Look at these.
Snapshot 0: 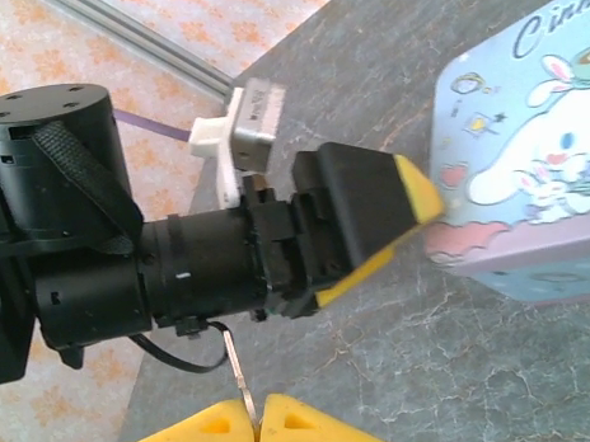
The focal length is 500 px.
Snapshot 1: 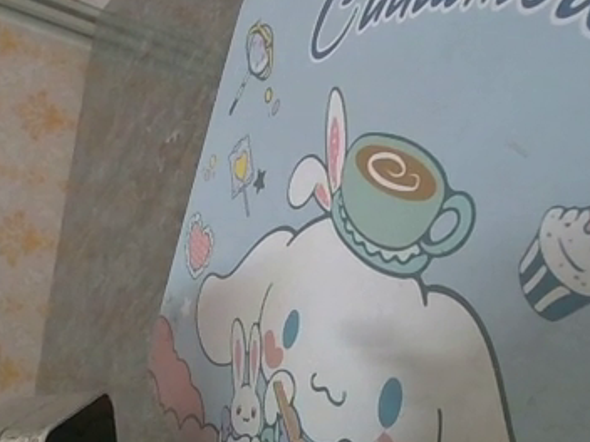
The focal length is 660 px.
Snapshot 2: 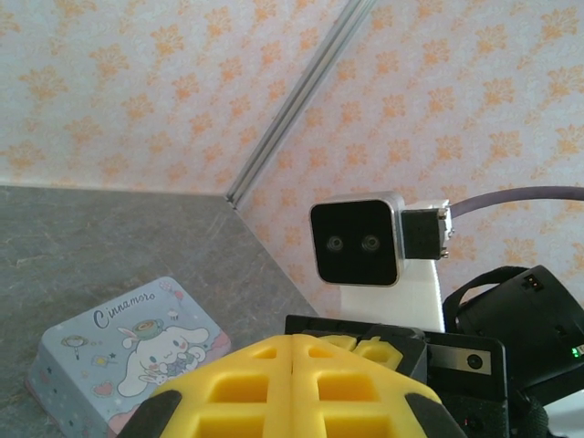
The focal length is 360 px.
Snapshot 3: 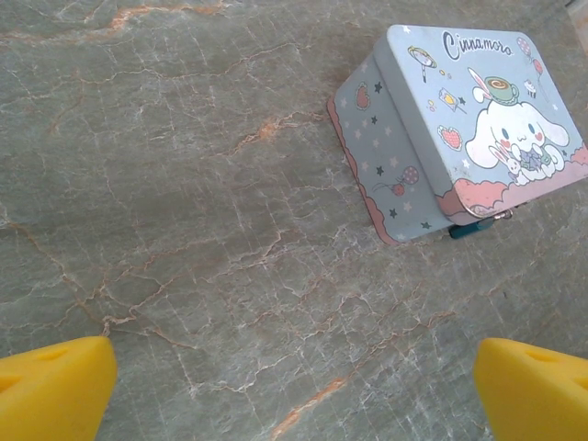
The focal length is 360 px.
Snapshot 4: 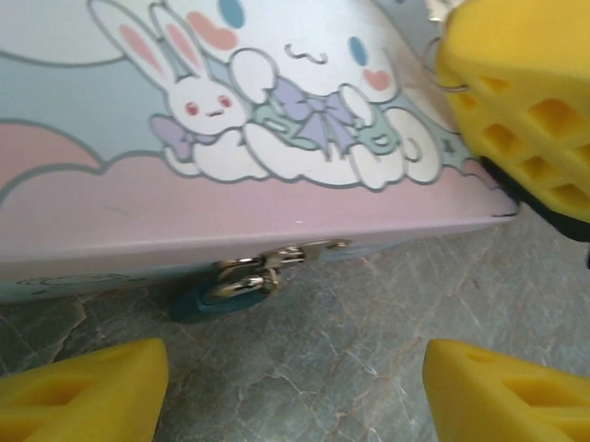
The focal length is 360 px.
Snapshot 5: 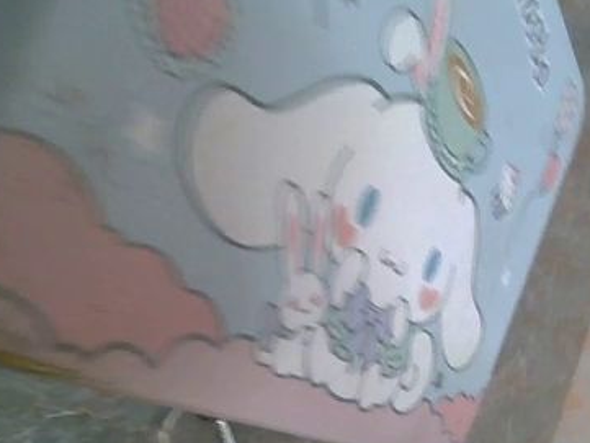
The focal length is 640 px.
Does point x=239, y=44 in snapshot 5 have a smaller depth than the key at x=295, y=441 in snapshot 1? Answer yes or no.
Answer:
yes
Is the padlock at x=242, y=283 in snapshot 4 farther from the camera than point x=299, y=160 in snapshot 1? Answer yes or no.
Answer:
no
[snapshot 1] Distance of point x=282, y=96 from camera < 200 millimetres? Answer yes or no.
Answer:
yes
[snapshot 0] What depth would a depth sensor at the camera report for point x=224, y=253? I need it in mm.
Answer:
238 millimetres
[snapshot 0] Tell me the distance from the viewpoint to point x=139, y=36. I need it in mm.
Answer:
847 millimetres
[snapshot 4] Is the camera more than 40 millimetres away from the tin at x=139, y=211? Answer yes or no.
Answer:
yes
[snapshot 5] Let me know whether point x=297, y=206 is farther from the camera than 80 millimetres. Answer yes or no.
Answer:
yes
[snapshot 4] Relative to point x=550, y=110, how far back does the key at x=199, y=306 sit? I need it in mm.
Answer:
21 millimetres
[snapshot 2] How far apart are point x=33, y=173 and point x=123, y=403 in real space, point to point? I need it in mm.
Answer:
437 millimetres
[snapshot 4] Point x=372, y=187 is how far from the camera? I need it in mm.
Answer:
79 millimetres
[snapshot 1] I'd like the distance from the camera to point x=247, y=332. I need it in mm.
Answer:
150 millimetres
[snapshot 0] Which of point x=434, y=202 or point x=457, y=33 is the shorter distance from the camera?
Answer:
point x=434, y=202
